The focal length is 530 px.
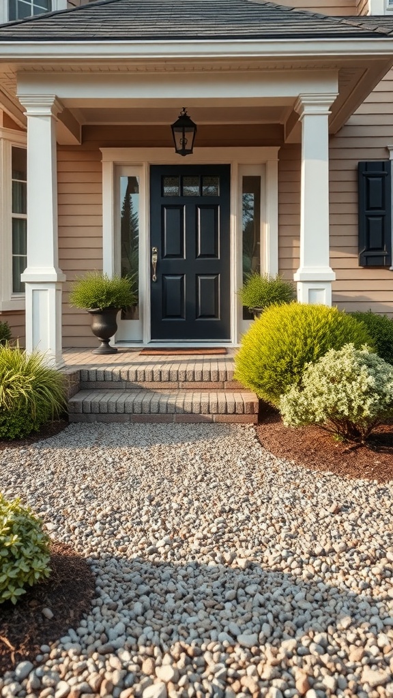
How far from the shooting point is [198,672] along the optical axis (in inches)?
60.1

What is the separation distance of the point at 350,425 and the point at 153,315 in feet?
10.4

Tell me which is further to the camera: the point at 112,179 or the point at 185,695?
the point at 112,179

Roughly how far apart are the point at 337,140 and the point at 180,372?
135 inches

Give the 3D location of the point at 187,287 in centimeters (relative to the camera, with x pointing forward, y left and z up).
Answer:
(615, 10, 71)

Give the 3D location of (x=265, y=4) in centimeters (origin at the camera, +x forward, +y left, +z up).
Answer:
(532, -69, 349)

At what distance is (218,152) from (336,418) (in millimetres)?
3796

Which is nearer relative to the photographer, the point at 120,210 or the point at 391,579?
the point at 391,579

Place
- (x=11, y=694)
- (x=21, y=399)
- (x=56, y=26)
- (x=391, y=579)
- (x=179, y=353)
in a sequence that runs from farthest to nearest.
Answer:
(x=179, y=353)
(x=56, y=26)
(x=21, y=399)
(x=391, y=579)
(x=11, y=694)

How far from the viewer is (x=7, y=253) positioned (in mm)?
5977

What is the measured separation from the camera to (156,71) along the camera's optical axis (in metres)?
4.52

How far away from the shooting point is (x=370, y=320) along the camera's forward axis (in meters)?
5.22

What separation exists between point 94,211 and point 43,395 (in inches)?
116

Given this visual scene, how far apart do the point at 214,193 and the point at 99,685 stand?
214 inches

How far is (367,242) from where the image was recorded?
597cm

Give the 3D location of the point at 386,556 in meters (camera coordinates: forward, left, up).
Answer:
(2.21, -0.80, -0.87)

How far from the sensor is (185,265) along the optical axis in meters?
6.13

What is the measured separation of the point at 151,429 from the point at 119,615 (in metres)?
2.36

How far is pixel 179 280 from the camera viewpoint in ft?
20.2

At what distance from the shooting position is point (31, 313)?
15.1ft

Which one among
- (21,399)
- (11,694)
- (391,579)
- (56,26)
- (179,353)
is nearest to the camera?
(11,694)

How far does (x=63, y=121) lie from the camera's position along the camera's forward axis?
5.21 m

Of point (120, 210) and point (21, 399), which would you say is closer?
point (21, 399)
